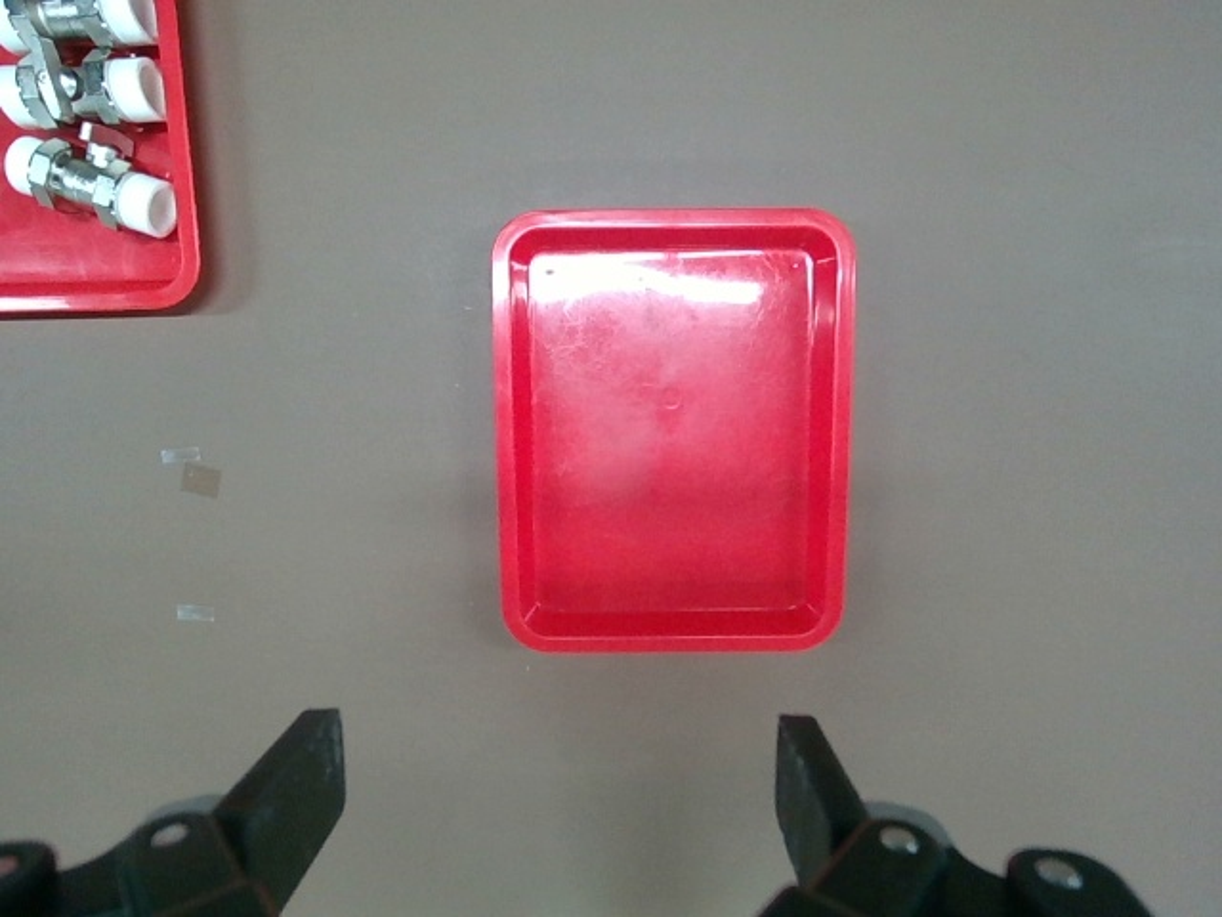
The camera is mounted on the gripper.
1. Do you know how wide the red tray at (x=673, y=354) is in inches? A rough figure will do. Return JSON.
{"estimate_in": 10}
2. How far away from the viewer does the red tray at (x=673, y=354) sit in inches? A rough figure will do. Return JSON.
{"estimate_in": 22}
